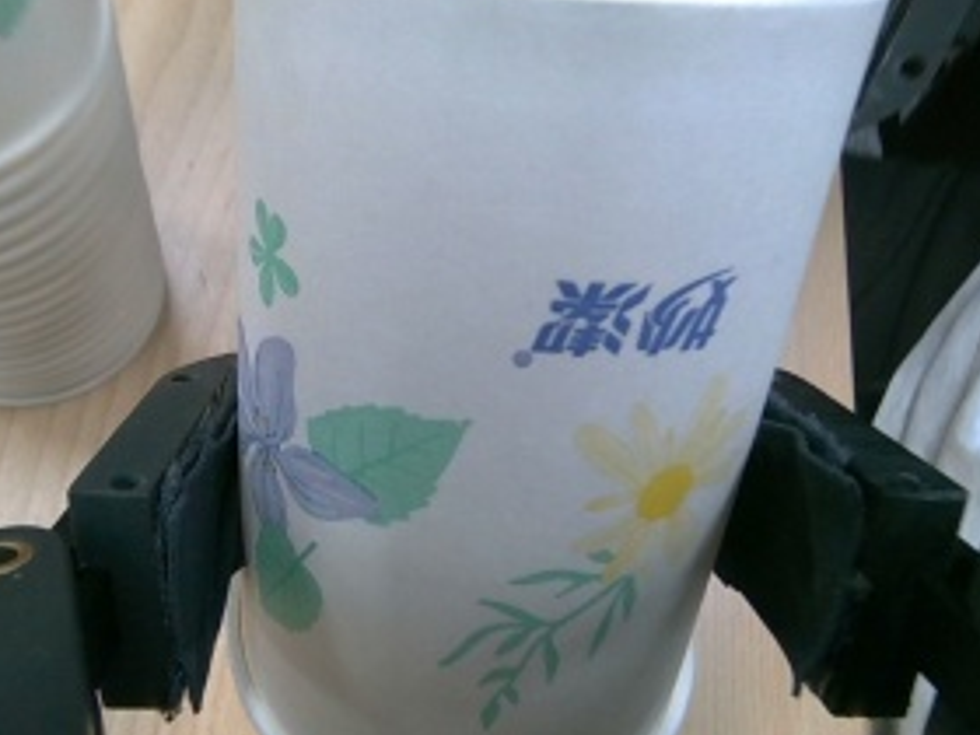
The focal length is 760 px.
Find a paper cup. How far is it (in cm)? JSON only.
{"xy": [540, 148], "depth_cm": 5.3}
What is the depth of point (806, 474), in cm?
7.9
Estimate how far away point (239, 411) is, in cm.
8.4
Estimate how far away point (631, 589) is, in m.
0.076
